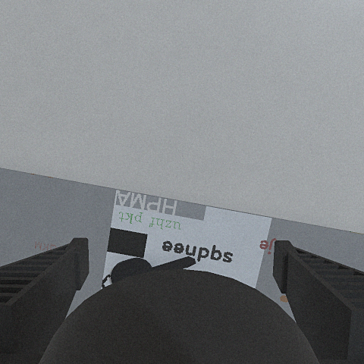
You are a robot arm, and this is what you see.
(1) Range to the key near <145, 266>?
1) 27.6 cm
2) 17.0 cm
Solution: 1
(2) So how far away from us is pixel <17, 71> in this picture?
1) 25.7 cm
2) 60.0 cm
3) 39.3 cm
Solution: 1
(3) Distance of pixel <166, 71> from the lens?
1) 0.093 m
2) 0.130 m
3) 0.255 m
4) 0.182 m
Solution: 3
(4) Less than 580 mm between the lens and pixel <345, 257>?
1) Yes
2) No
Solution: 1
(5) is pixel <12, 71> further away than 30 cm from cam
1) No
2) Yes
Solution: 1
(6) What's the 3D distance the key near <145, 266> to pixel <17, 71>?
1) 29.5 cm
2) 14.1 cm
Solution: 2
